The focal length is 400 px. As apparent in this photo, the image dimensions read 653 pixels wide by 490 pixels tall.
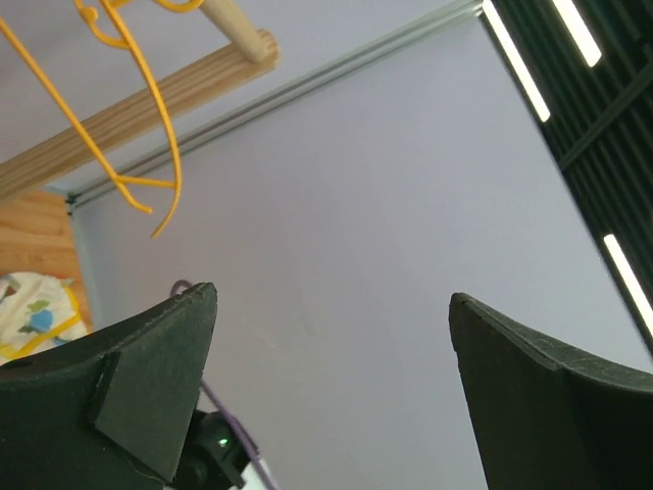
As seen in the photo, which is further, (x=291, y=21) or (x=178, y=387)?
(x=291, y=21)

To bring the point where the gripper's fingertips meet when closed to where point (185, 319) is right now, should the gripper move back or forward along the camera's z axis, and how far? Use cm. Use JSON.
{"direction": "back", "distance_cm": 3.0}

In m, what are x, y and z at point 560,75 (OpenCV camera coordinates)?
(1.533, -1.168, 2.651)

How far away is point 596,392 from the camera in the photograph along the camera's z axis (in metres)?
0.066

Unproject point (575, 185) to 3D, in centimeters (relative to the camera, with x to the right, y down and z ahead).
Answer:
(174.6, -45.5, 283.5)

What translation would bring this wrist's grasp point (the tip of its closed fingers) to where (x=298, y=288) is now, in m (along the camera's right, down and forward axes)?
(-0.067, 0.059, 0.636)

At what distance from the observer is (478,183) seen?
2.402 ft

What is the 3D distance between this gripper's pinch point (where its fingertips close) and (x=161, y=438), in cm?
7.1

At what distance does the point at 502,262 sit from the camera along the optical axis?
27.89 inches

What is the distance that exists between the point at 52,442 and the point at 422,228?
2.354ft

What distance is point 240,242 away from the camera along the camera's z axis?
822 millimetres

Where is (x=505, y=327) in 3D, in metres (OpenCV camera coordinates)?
(0.046, 0.021, 0.106)

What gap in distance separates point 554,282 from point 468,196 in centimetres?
21.0

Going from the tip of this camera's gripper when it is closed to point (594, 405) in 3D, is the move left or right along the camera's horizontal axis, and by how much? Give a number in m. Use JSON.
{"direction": "right", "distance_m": 0.044}

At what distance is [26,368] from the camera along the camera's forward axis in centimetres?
7.0

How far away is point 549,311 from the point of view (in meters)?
0.683

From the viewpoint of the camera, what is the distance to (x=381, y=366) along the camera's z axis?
0.735m

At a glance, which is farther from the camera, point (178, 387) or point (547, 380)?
point (178, 387)

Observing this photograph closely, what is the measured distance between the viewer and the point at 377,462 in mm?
720

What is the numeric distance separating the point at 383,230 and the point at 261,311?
0.950 feet

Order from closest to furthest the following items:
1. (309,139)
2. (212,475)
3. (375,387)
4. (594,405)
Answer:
(594,405)
(212,475)
(375,387)
(309,139)

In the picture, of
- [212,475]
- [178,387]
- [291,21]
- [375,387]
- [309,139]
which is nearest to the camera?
[178,387]

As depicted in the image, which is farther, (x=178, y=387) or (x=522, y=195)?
(x=522, y=195)

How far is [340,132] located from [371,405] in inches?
20.88

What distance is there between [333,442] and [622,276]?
104.50 inches

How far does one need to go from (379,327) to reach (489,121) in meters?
0.434

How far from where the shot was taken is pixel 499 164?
0.727 meters
